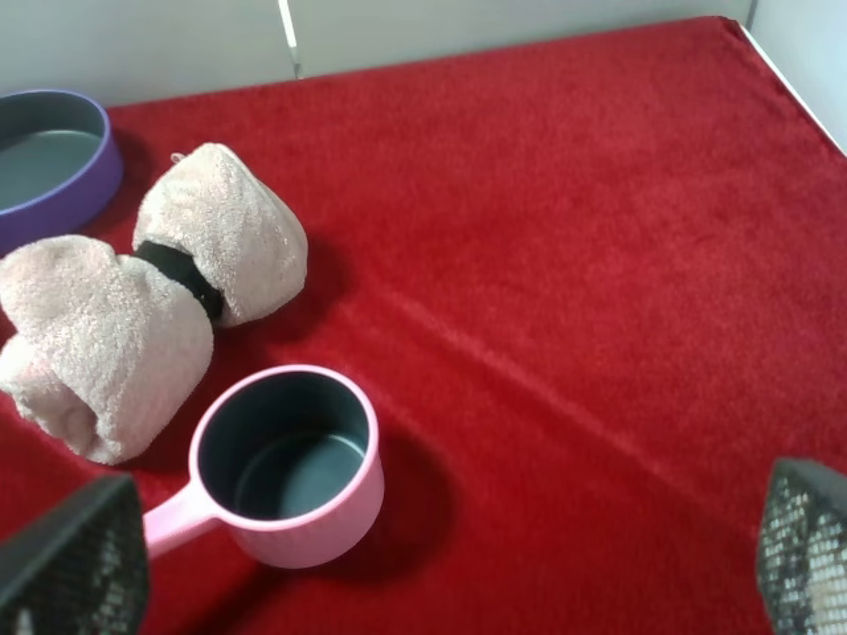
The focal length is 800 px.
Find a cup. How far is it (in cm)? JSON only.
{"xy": [283, 457], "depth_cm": 42.0}
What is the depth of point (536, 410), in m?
0.430
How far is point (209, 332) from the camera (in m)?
0.430
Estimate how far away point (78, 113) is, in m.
0.599
